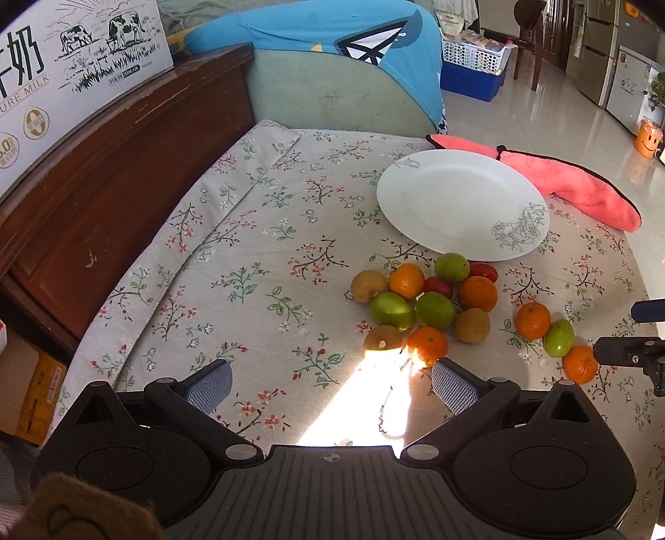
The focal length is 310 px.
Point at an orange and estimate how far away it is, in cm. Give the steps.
Pixel: (428, 345)
Opposite edges: (418, 356), (440, 330)
Apparent size = sqrt((440 - 418)**2 + (356 - 330)**2) = 34 px
Real size ~ 2.5 cm
Depth = focal length * real size / apparent size = 310 * 2.5 / 34 = 22.8 cm
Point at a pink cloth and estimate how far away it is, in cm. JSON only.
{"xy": [582, 187], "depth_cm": 30.6}
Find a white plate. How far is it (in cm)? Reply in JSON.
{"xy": [461, 200], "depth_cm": 33.4}
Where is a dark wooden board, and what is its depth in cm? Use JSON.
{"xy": [104, 175], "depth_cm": 21.6}
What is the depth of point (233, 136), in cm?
42.7
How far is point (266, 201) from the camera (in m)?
0.367
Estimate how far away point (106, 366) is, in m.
0.220
